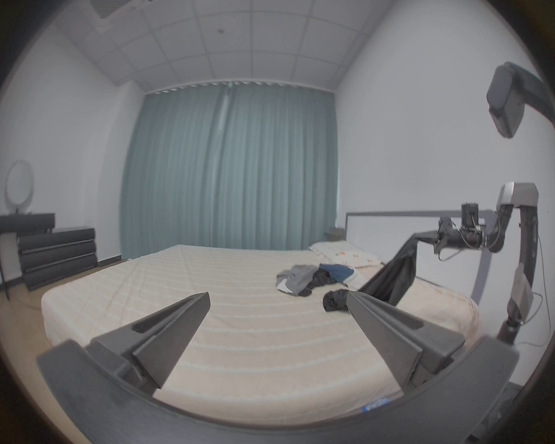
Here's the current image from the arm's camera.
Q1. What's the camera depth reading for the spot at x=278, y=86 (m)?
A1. 1.86

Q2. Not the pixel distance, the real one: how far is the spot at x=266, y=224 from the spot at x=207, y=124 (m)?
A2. 1.65

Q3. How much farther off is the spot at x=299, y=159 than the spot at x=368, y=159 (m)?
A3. 0.62

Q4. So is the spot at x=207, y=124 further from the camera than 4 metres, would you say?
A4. Nope.

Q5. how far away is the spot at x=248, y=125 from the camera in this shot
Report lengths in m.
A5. 1.84

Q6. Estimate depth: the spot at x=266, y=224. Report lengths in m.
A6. 1.91

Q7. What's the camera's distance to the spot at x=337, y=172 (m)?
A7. 2.00

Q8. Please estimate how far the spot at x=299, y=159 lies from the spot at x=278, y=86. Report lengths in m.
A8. 1.31

